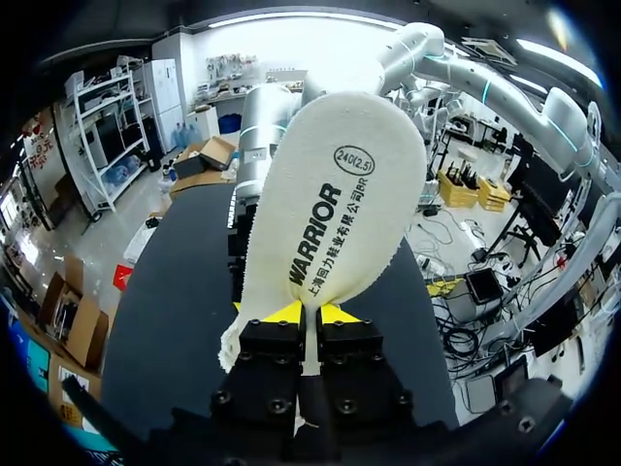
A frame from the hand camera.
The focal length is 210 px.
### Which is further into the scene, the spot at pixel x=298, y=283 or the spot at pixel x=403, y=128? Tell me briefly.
It's the spot at pixel x=298, y=283.

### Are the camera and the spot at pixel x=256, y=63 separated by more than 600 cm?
no

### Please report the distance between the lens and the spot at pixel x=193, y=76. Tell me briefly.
Roughly 291.7 cm.

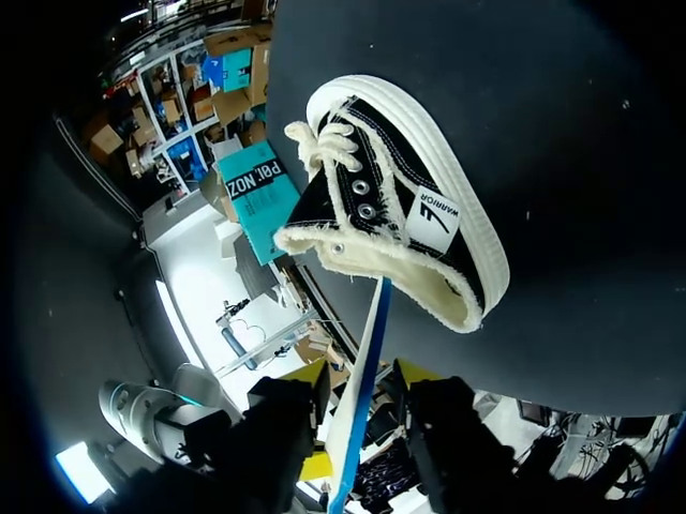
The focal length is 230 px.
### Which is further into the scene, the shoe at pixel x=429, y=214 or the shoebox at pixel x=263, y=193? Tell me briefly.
It's the shoebox.

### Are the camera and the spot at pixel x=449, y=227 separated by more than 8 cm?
yes

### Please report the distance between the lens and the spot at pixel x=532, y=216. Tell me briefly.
Roughly 11.7 cm.

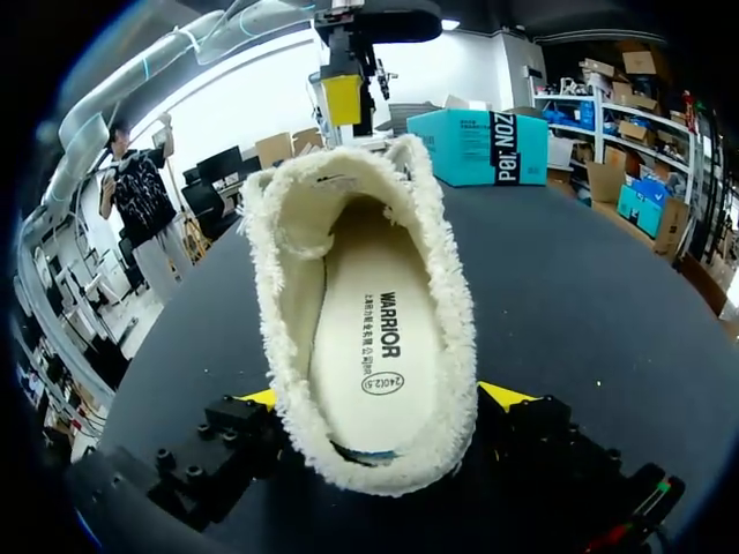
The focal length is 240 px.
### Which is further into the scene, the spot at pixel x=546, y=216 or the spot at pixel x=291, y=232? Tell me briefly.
It's the spot at pixel x=546, y=216.

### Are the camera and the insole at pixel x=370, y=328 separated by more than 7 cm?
yes

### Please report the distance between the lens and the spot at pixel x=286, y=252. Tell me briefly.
Roughly 10.1 cm.

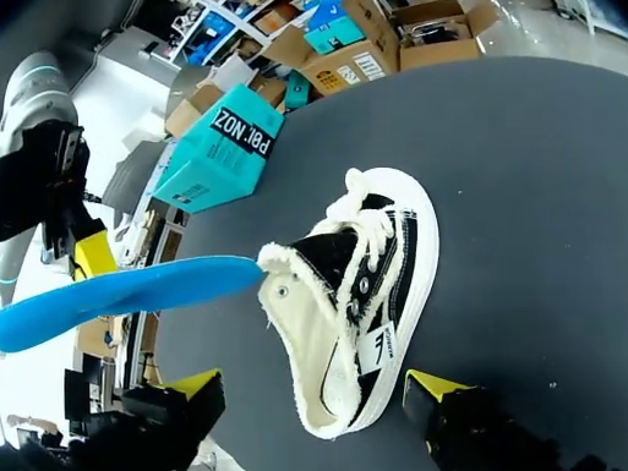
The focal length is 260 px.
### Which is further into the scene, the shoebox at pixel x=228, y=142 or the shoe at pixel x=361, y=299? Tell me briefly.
It's the shoebox.

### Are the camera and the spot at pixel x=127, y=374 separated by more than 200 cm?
no

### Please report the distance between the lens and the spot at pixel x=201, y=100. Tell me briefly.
Roughly 146.3 cm.

